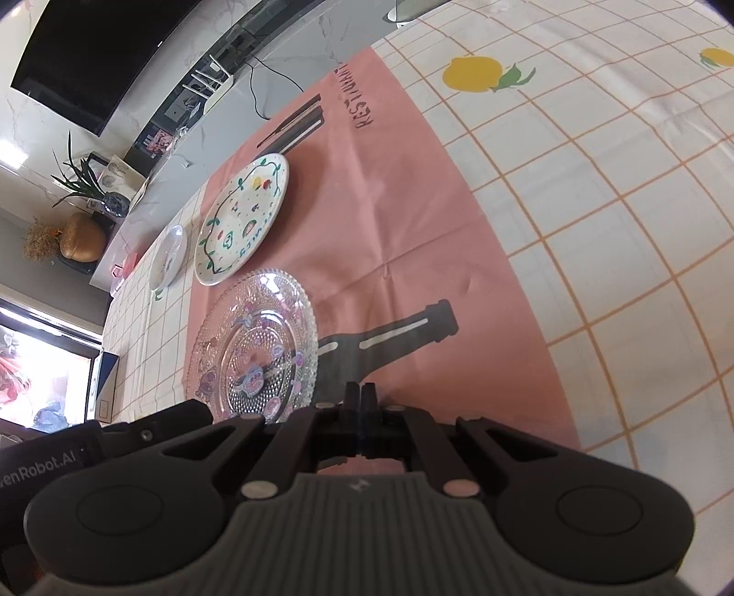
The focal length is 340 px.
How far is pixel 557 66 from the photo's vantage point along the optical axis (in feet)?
0.546

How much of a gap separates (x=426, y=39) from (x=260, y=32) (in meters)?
1.342

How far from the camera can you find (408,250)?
0.624 ft

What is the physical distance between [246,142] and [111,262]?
194.4 cm

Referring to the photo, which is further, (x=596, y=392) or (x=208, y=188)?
(x=208, y=188)

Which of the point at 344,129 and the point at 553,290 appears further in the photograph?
the point at 344,129

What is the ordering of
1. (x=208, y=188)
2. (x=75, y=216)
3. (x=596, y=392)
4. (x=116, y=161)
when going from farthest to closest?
1. (x=75, y=216)
2. (x=116, y=161)
3. (x=208, y=188)
4. (x=596, y=392)

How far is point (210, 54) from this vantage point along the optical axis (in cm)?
109.6

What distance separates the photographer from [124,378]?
424 millimetres

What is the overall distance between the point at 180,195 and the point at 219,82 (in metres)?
0.591

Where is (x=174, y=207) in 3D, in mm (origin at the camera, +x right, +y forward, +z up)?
(-969, 1533, 525)

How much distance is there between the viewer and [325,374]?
19.5 centimetres

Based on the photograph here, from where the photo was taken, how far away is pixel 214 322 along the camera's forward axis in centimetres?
28.8

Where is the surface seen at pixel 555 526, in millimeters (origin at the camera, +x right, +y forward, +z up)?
(32, 42, -36)

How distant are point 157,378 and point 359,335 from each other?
28.2 centimetres

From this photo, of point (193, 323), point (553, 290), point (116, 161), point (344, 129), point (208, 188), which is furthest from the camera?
point (116, 161)

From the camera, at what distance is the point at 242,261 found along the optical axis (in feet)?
0.894

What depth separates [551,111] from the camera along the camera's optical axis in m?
0.161

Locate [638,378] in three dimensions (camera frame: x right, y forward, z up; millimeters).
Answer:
(110, 102, -28)

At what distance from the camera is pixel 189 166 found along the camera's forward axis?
1365 mm

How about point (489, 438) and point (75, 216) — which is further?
point (75, 216)

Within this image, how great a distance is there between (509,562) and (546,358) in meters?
0.109

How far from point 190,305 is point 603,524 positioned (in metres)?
0.375
